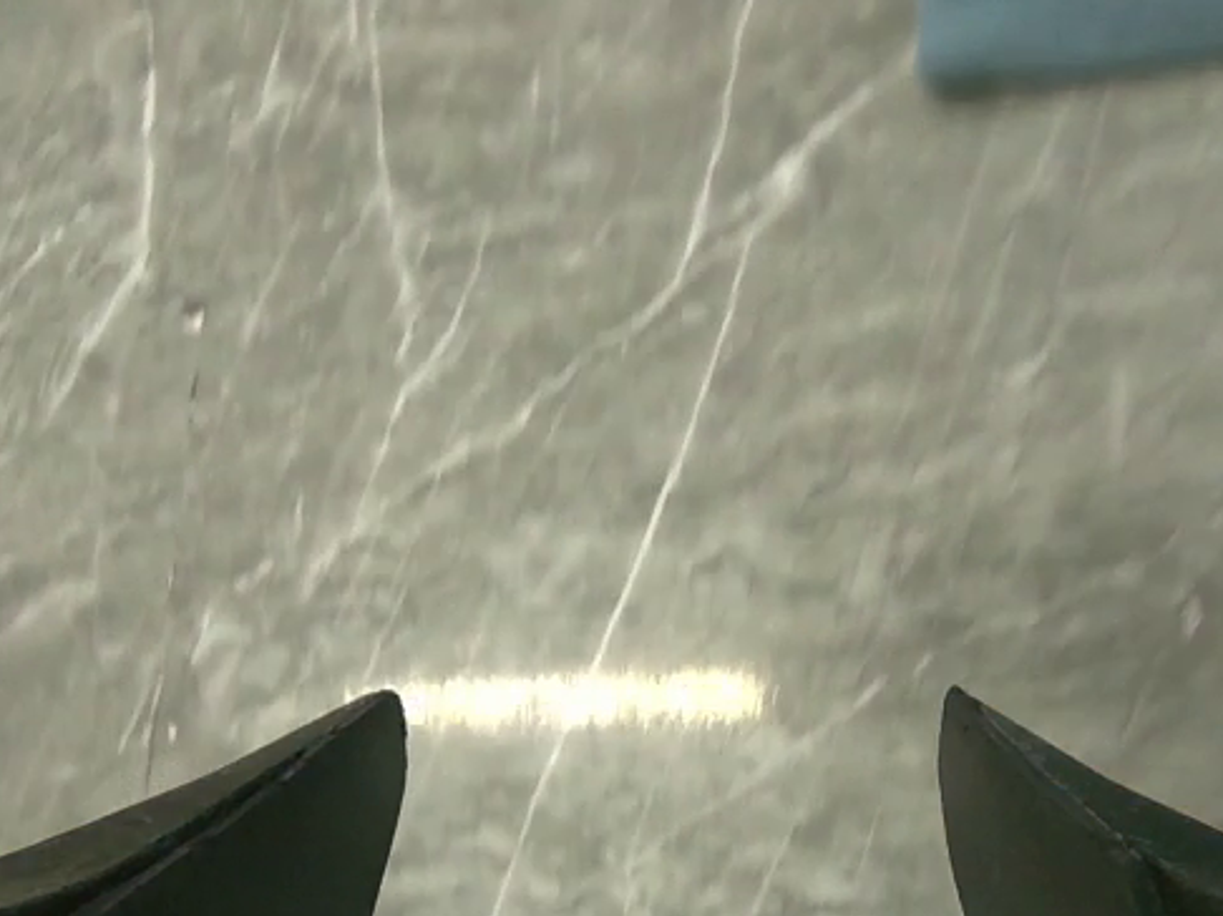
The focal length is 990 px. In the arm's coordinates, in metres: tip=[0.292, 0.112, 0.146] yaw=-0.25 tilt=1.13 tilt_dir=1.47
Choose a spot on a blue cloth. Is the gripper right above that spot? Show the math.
Blue cloth: pixel (975, 44)
Spot straight below the gripper: (840, 774)
Offset right in the image: about 0.052 m
Offset up in the image: about 0.210 m
Image right, in the arm's axes = (cos(yaw), sin(yaw)) = (cos(-0.25), sin(-0.25)) = (0.969, -0.247)
Image up, in the arm's axes = (-sin(yaw), cos(yaw)) = (0.247, 0.969)
Move = offset right * image right + offset up * image up = 0.052 * (0.969, -0.247) + 0.210 * (0.247, 0.969) = (0.102, 0.191) m
Target = tip + move = (0.292, 0.112) + (0.102, 0.191) = (0.394, 0.303) m
Distance to move = sqrt(0.102^2 + 0.191^2) = 0.217 m
Lined up (within 0.02 m)? 0.217 >= 0.02, so no
